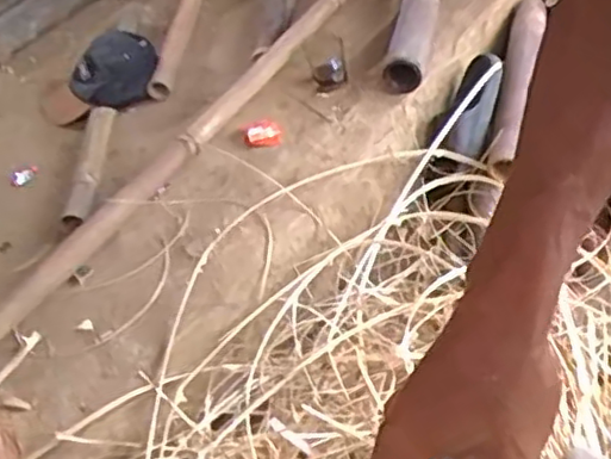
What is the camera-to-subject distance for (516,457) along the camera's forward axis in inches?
12.62

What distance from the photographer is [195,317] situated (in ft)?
3.52

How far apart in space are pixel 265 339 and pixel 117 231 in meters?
0.28

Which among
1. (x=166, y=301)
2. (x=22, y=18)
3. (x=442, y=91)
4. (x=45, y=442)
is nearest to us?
(x=45, y=442)

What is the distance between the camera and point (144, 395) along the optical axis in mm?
988

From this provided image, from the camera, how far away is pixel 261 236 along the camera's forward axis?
1154 mm

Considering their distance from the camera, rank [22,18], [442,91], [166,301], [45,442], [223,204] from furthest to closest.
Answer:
[22,18] → [442,91] → [223,204] → [166,301] → [45,442]

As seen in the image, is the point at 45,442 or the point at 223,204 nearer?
the point at 45,442

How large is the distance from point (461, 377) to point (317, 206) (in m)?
0.87

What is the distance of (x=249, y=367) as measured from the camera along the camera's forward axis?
43.46 inches

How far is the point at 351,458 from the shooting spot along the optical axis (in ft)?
3.25

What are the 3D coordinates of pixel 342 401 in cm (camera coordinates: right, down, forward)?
(5.3, 24.2, 101.5)

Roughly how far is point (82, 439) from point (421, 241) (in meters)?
0.68

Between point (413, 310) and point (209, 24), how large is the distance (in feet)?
2.66

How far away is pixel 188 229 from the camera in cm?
117.5

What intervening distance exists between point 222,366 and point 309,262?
0.22 meters

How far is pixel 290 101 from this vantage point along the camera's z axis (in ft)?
4.50

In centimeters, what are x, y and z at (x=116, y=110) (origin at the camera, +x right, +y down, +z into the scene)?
(-33.8, -21.4, 138.0)

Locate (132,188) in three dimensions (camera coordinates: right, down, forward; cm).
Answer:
(-26.6, -6.2, 118.1)

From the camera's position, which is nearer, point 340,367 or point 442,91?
point 340,367

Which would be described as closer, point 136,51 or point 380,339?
point 380,339

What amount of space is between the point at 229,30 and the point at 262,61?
0.24 metres

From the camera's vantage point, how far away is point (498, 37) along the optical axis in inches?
59.28
